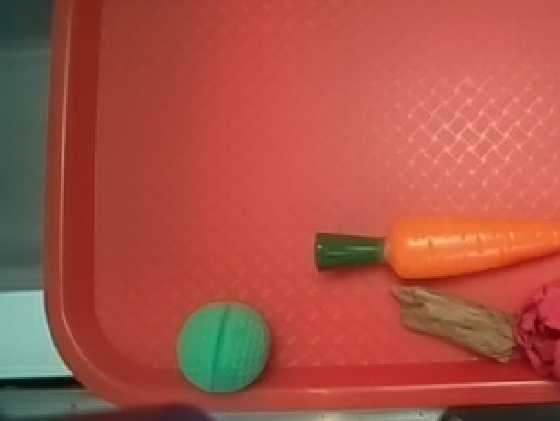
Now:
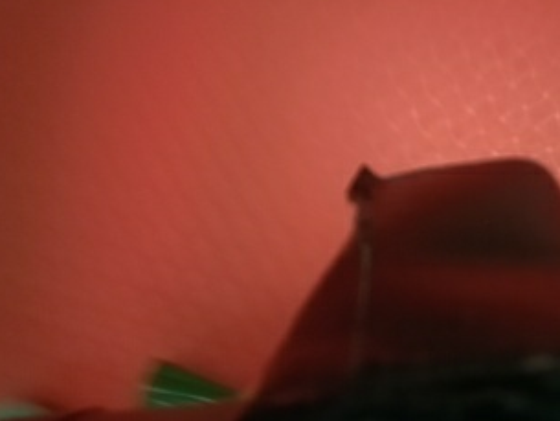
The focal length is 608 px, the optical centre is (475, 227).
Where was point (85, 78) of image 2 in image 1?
[215, 79]
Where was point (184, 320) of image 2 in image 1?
[324, 218]
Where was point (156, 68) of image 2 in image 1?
[263, 59]
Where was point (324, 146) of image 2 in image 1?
[387, 75]
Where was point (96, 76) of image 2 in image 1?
[223, 75]
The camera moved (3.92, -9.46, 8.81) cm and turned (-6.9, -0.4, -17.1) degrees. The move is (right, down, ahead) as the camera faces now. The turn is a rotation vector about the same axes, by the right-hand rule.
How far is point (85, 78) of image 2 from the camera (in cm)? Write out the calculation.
In image 1: (215, 79)
Lens distortion: too large to triangulate
Depth ≈ 20.5 cm
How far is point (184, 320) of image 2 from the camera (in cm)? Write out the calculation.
In image 1: (324, 218)
Lens distortion: small
With the camera's turn undone = (324, 218) rotated by (6.9, 0.4, 17.1) degrees = (347, 101)
Disparity in y = 101 - 320 = -219 px
Pixels from centre = 101 - 227 = -126 px
Depth = (focal length * move down - pixels from centre * move ahead) / disparity = (608 * (-9.46) - (-126) * 8.81) / (-219) = (-5751.68 - (-1110.06)) / (-219) = -4641.62 / (-219) = 21.2 cm
